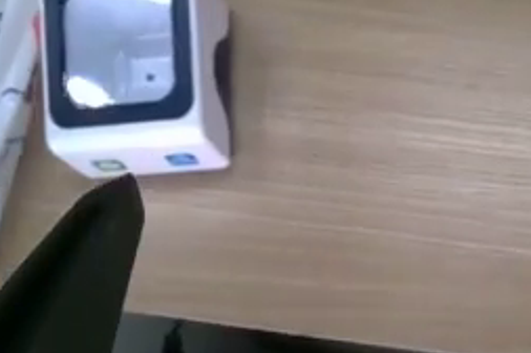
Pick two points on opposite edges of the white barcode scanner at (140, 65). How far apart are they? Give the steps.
True size ≈ 10.7 cm
Edges: (42, 69), (229, 62)
Size in the image = √((229 - 42)² + (69 - 62)²) = 187 px
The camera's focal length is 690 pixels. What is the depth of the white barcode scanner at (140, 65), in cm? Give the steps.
Distance from the camera = focal length · true size / size in the image = 690 · 10.7 / 187 = 39.5 cm
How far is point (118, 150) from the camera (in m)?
0.384
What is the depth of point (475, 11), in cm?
42.0
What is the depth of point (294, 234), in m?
0.411
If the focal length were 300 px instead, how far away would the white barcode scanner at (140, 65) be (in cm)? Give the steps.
Distance from the camera = focal length · true size / size in the image = 300 · 10.7 / 187 = 17.2 cm
